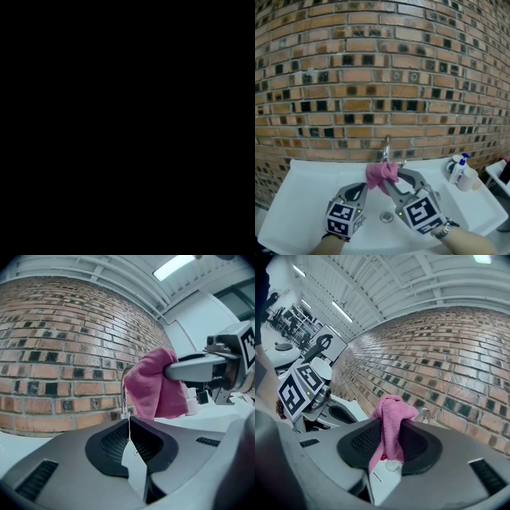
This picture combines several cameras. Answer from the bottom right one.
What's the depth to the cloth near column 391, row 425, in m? 0.092 metres
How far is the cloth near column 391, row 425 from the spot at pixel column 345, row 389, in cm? 90.8 centimetres
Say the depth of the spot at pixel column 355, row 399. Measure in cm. 64.1 centimetres
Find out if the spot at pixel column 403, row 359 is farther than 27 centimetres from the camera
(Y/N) Y
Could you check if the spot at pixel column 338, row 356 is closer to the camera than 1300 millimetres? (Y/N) N
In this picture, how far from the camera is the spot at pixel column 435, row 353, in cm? 37.8 centimetres
